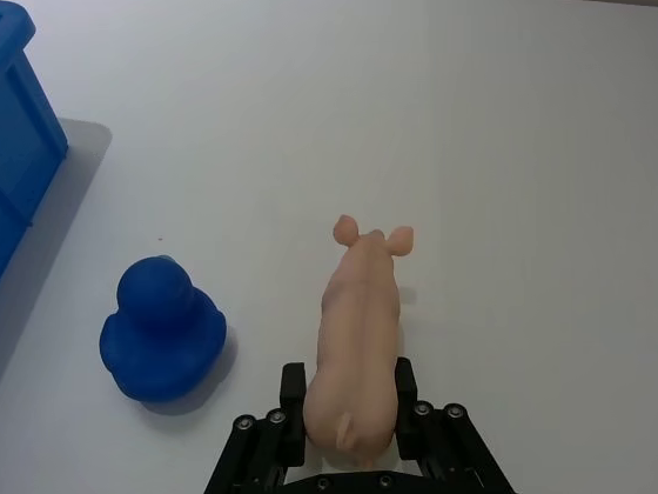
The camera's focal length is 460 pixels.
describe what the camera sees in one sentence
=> A black gripper has its jaws around a pink toy pig on a white surface, with a blue rubber duck to the left and part of a blue bin at the left edge.
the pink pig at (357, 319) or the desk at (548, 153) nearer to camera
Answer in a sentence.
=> The pink pig is closer.
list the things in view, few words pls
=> toy pig, blue duck, blue bin, black gripper, white surface
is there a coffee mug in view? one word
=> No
